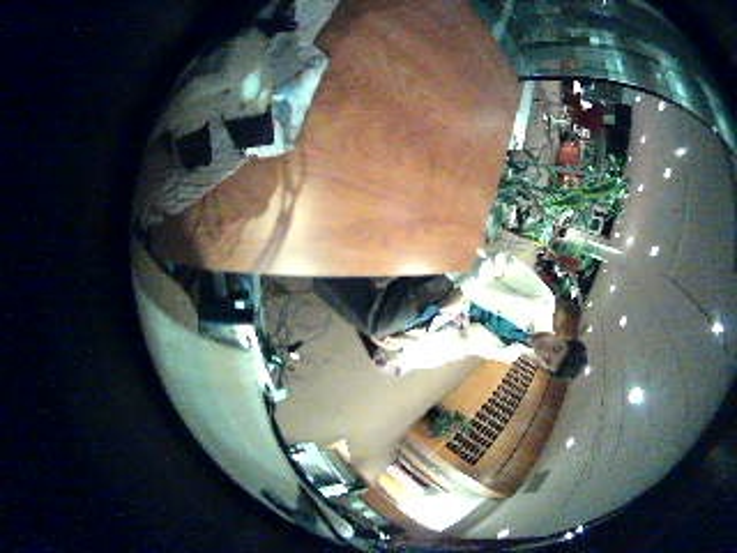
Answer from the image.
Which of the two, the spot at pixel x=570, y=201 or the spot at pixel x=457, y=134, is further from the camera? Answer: The spot at pixel x=570, y=201
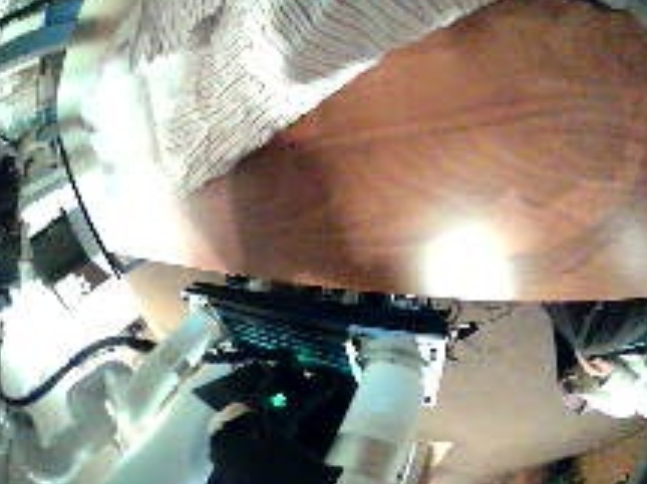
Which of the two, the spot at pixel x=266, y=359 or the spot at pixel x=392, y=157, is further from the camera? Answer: The spot at pixel x=266, y=359
